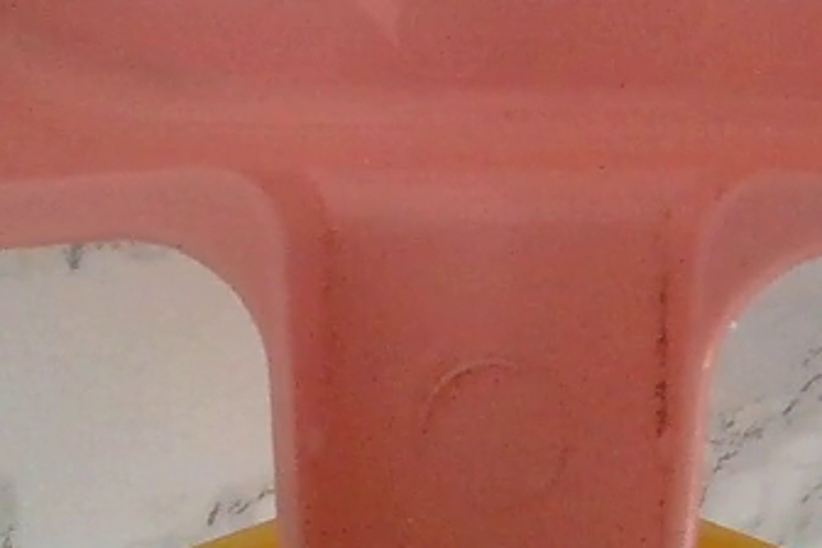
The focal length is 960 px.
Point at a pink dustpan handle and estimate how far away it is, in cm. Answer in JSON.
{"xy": [492, 351], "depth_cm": 5.9}
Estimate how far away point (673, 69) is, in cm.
9.4
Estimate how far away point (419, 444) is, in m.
0.06
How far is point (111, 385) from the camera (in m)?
0.12
